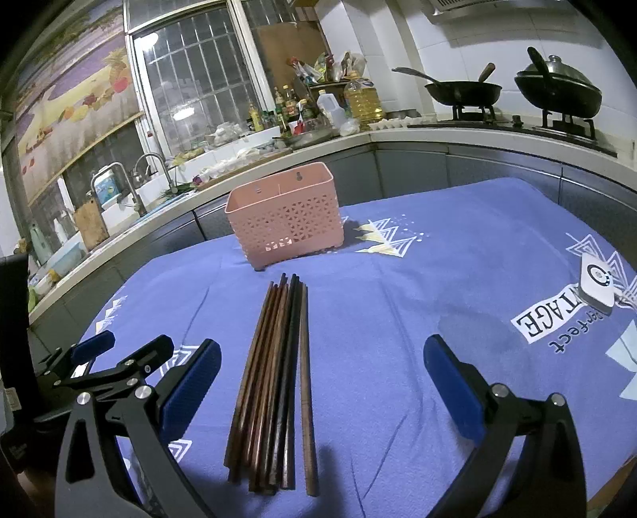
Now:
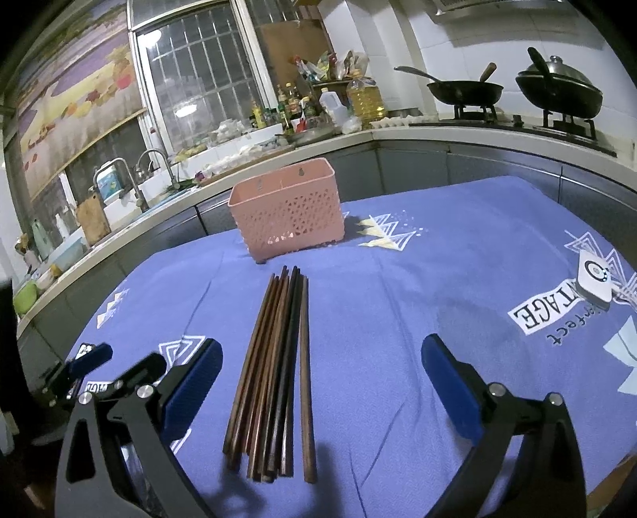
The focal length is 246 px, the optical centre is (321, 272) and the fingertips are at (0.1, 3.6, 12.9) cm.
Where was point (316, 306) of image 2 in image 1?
[315, 310]
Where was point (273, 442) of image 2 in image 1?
[275, 455]
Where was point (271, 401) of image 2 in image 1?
[272, 413]
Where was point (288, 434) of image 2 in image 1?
[290, 444]
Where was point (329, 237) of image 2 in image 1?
[328, 243]
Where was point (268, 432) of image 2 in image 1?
[269, 444]
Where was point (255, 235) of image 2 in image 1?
[253, 242]
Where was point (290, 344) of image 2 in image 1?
[290, 353]
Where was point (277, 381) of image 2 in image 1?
[278, 391]
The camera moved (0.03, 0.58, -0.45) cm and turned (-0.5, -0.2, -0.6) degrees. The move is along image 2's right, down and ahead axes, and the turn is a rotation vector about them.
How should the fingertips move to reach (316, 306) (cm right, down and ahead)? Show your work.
Same point in image 1: (315, 310)
Lens distortion: small
Without the rotation = (315, 310) rotated by (0.5, 0.2, 0.6) degrees = (315, 308)
Disparity in y = 308 − 306 = 2 px, too small to triangulate
Depth by eye ≈ 27.1 cm
Right of the camera = (x − centre x) × depth / focal length = (316 − 321) × 27.1 / 246 = -0.6 cm
Down from the camera = (y − centre y) × depth / focal length = (306 − 272) × 27.1 / 246 = 3.7 cm
Offset = (right, down, depth) − fingertips = (-0.6, 3.7, 27.1) − (0.1, 3.6, 12.9) = (-0.7, 0.1, 14.2) cm
Between the fingers? no
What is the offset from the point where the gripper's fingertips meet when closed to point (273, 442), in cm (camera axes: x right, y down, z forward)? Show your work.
Same point in image 1: (275, 455)
Lens distortion: too large to triangulate
Depth by eye ≈ 14.9 cm
Right of the camera ≈ -3.5 cm
Down from the camera ≈ 12.7 cm
Offset = (right, down, depth) − fingertips = (-3.5, 12.7, 14.9) − (0.1, 3.6, 12.9) = (-3.6, 9.1, 2.0) cm
Between the fingers? no
